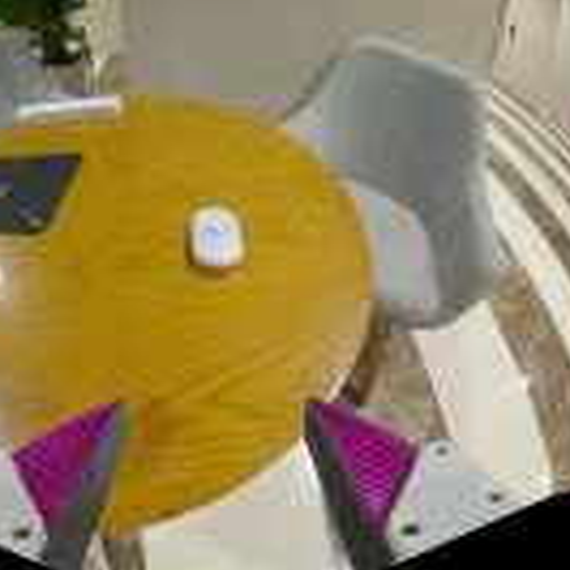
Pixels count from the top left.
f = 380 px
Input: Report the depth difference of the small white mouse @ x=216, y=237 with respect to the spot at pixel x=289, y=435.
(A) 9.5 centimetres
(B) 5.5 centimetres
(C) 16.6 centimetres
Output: (A) 9.5 centimetres
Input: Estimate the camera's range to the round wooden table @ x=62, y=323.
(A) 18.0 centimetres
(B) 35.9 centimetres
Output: (B) 35.9 centimetres
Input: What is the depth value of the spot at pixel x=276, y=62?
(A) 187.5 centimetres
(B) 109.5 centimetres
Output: (B) 109.5 centimetres
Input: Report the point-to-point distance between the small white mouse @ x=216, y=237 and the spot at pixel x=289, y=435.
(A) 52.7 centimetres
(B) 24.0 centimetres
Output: (B) 24.0 centimetres
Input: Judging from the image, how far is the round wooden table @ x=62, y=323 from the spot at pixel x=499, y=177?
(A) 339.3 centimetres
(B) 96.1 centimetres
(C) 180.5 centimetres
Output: (A) 339.3 centimetres
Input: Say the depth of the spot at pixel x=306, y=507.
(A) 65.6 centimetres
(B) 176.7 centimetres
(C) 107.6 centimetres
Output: (C) 107.6 centimetres
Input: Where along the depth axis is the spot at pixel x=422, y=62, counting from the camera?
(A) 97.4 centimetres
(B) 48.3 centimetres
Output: (A) 97.4 centimetres
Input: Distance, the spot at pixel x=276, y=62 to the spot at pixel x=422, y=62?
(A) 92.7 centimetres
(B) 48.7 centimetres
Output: (B) 48.7 centimetres
